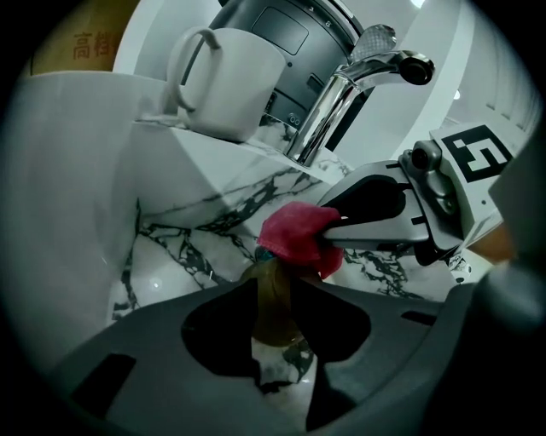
Q: Which is further off, the spot at (216, 261) or the spot at (326, 201)?
A: the spot at (216, 261)
Q: Which is further off, the spot at (343, 163) or the spot at (213, 185)?
A: the spot at (343, 163)
Q: Which is further off, the spot at (263, 186) or the spot at (264, 230)?
A: the spot at (263, 186)
Q: Checking: how far is the spot at (182, 210) from my camera right now?
A: approximately 145 mm
Q: I'd like to know the distance between the spot at (216, 261) and the spot at (213, 185).
A: approximately 96 mm
